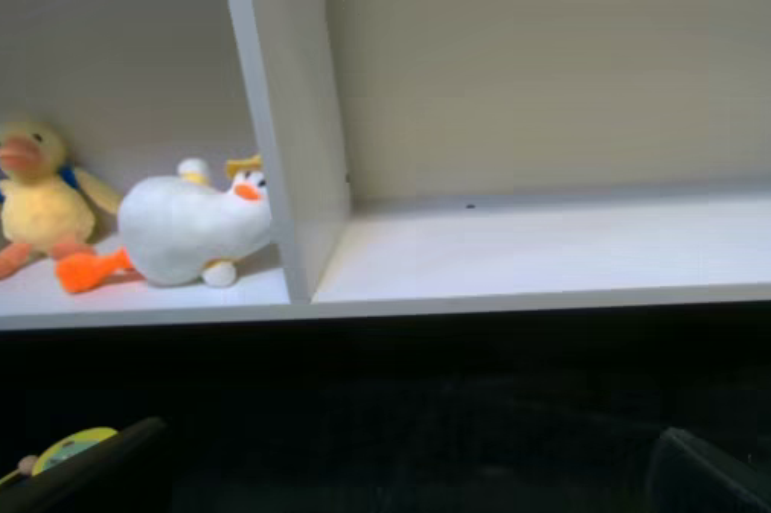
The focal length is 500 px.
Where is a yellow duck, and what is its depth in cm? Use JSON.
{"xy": [47, 218], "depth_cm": 40.6}
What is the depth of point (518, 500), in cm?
27.9
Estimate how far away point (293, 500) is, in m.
0.292
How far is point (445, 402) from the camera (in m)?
0.356
